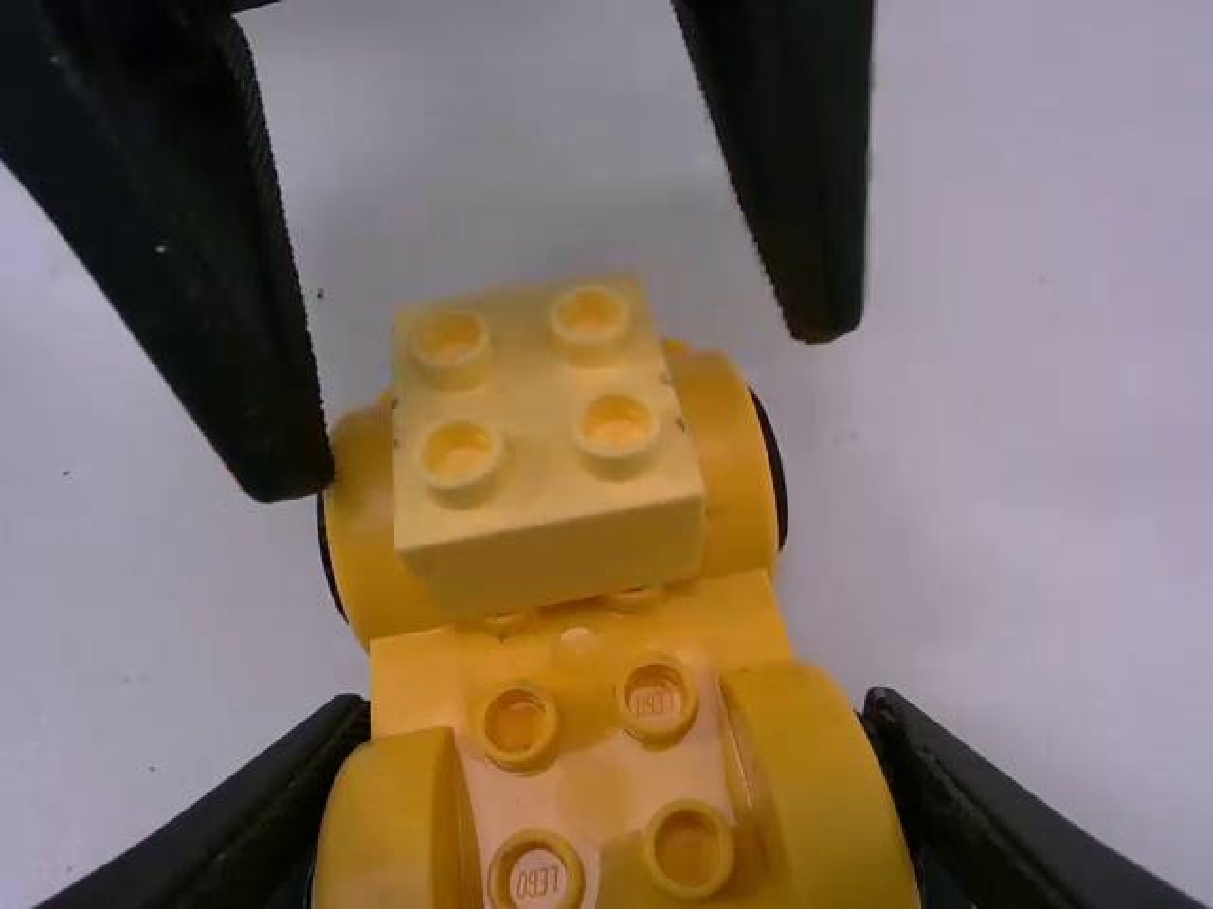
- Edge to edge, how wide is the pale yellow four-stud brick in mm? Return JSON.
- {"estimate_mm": 32}
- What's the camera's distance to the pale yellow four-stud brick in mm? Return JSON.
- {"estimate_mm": 80}
